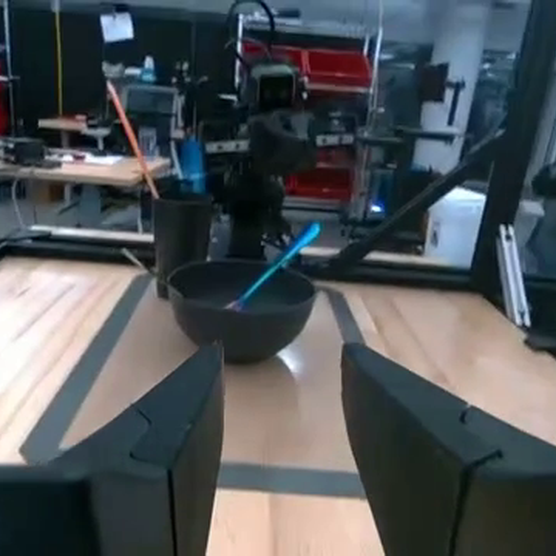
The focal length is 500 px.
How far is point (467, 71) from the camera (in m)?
4.09
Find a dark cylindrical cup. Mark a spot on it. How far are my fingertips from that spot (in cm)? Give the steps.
Where the fingertips would meet: at (286, 370), depth ~ 11.0 cm
Dark cylindrical cup: at (183, 209), depth ~ 58.8 cm
Forward = object depth - fingertip depth = 58.8 - 11.0 = 47.8 cm
Right of the fingertips ~ -7.8 cm
Down from the fingertips ~ -10.5 cm
Total distance = sqrt(forward**2 + right**2 + down**2) = sqrt(47.8**2 + (-7.8)**2 + (-10.5)**2) = 49.6 cm
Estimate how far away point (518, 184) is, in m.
0.70
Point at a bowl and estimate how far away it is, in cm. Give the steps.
Position in the image: (255, 331)
Opposite edges: (173, 311), (311, 311)
Apparent size = 311 - 173 = 138 px
Physical size ~ 12.8 cm
Depth = focal length * physical size / apparent size = 500 * 12.8 / 138 = 46.4 cm
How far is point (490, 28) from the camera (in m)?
3.97
